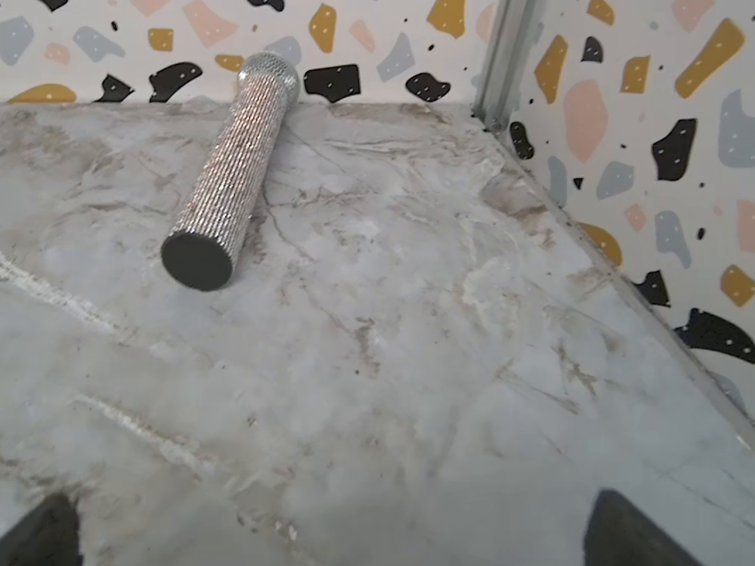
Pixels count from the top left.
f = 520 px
How far left or right of the fingertips is the glittery silver cylinder located at (198, 251)?
A) 66 mm to the right B) 66 mm to the left

B)

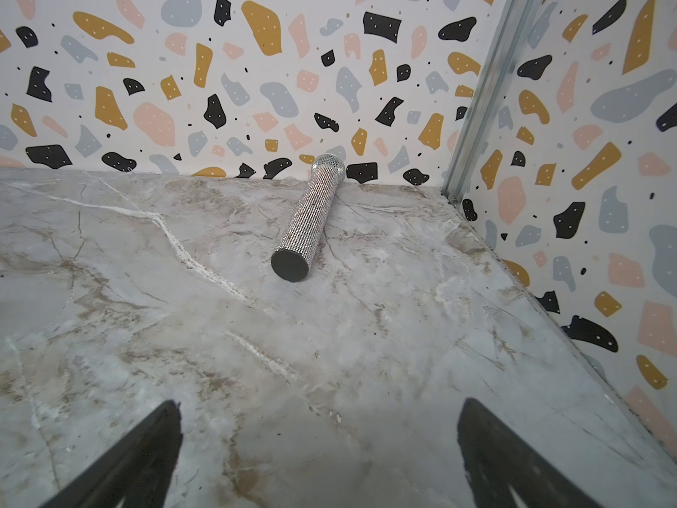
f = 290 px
How far left or right of the fingertips is the glittery silver cylinder located at (291, 260)?
A) 25 mm to the right B) 25 mm to the left

B)

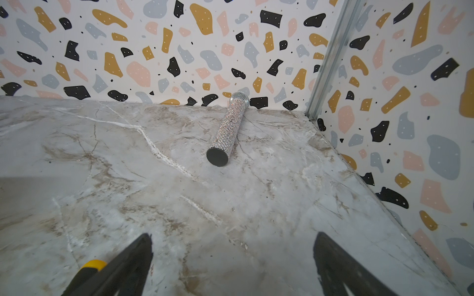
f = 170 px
How far left or right of the fingertips is the glittery silver cylinder located at (218, 154)?
A) 22 mm to the left B) 22 mm to the right

A)

